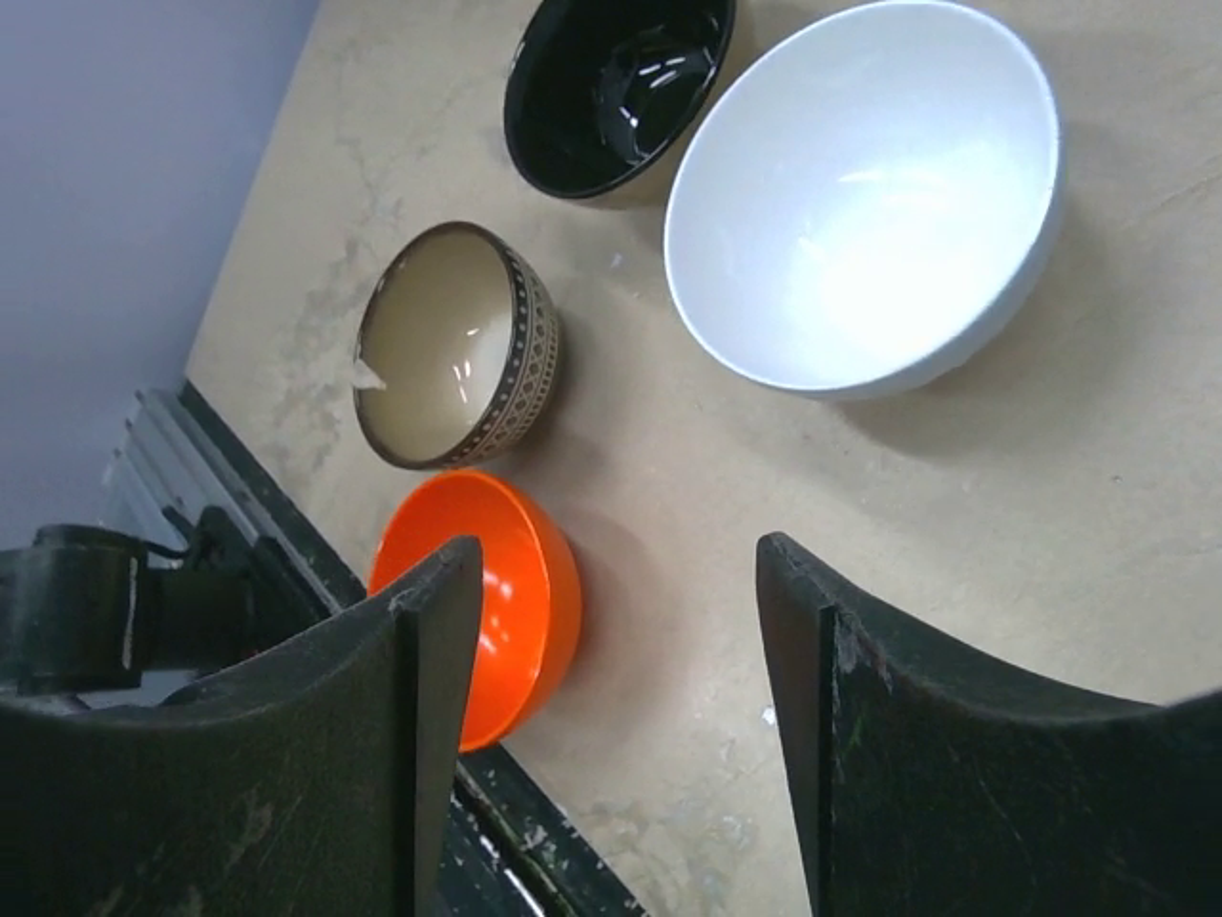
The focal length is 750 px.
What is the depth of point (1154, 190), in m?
0.224
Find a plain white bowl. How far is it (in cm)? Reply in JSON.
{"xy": [863, 214], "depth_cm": 25.7}
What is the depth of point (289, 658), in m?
0.087
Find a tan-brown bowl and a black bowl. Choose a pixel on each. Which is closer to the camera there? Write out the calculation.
Tan-brown bowl: pixel (461, 325), depth ~ 37.9 cm
Black bowl: pixel (613, 81), depth ~ 33.5 cm
Compare the depths: 33.5 < 37.9
Answer: black bowl
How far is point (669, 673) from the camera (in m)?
0.303
